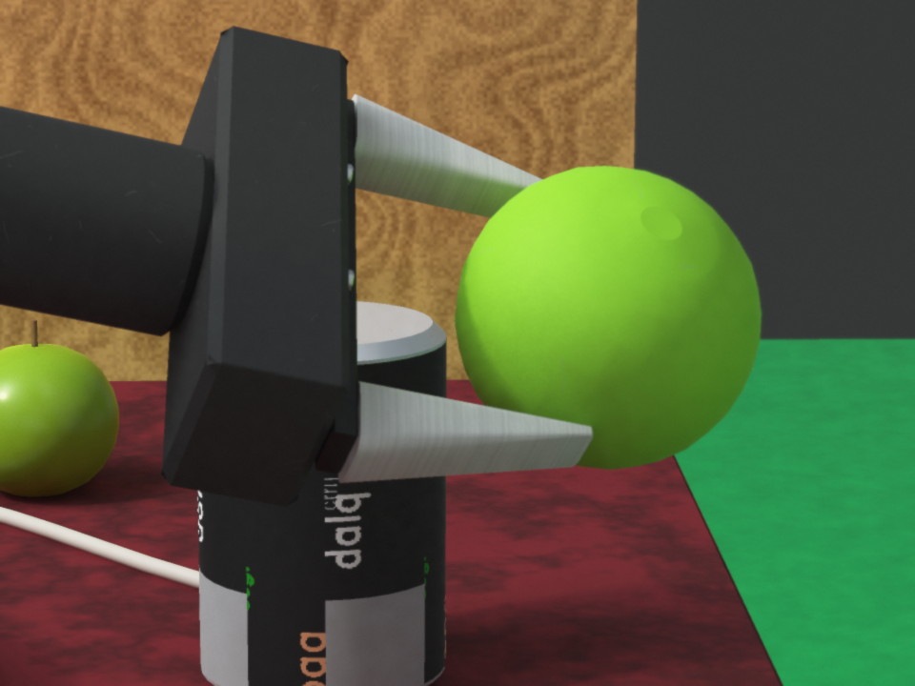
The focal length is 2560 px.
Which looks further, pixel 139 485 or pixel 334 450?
pixel 139 485

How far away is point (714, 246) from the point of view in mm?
597

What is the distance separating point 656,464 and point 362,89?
13.18 inches

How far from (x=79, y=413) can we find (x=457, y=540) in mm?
150

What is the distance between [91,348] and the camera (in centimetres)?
130.4

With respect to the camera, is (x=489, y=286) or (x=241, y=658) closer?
(x=489, y=286)

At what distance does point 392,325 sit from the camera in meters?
0.752

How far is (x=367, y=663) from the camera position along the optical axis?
0.743m

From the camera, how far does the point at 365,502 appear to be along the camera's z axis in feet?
2.404

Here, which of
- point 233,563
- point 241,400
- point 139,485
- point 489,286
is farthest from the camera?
point 139,485

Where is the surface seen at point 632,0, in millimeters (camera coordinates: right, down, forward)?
(87, -171, 1277)

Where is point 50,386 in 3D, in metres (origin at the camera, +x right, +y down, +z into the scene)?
(-0.150, 0.016, 0.950)

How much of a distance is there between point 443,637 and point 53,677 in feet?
0.391

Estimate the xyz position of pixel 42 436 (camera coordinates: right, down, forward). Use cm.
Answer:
(-15.3, 3.5, 94.6)

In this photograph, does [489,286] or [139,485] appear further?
[139,485]

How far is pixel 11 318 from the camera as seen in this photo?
130.0cm

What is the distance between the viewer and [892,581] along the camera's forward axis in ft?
12.349

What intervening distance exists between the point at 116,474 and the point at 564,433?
0.454 m

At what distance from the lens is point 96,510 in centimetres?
95.8

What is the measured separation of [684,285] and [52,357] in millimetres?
426

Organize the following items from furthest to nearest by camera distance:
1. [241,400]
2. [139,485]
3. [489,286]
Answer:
[139,485] → [489,286] → [241,400]

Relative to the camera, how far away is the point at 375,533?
73.6 cm
